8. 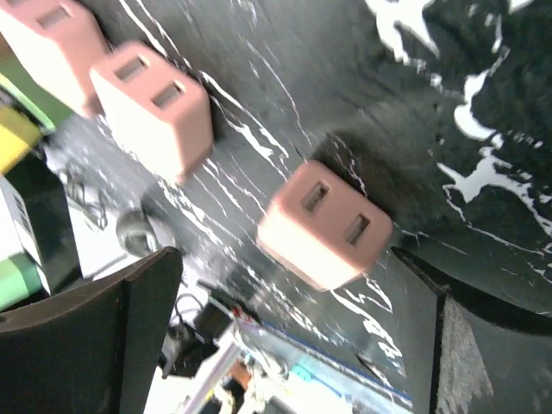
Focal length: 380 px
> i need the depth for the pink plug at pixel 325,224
Looking through the camera, the pink plug at pixel 325,224 is about 4.9 in away.
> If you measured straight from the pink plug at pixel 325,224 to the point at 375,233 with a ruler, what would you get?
The straight-line distance between the pink plug at pixel 325,224 and the point at 375,233 is 0.7 in.
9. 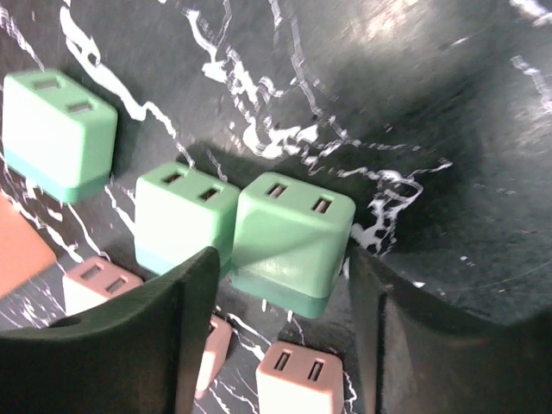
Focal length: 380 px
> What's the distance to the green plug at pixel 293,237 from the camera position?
From the lens, the green plug at pixel 293,237 is about 5.2 in away.
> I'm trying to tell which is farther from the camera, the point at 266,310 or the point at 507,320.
Comparing the point at 266,310 with the point at 507,320, the object at greater depth is the point at 266,310.
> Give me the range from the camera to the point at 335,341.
The point at 335,341 lies at roughly 7.2 in from the camera.
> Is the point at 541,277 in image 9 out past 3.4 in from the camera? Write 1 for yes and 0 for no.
1
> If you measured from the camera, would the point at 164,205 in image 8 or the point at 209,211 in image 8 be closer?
For the point at 164,205 in image 8 versus the point at 209,211 in image 8, closer to the camera is the point at 209,211 in image 8.
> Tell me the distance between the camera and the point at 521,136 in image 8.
From the look of it, the point at 521,136 in image 8 is 3.0 in from the camera.
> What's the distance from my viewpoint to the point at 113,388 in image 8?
The point at 113,388 in image 8 sits 3.9 in from the camera.
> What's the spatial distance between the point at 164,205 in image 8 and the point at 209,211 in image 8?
The distance separating the point at 164,205 in image 8 and the point at 209,211 in image 8 is roughly 4.4 in.
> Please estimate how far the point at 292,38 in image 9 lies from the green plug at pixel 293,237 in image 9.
The distance separating the point at 292,38 in image 9 and the green plug at pixel 293,237 in image 9 is roughly 2.6 in.
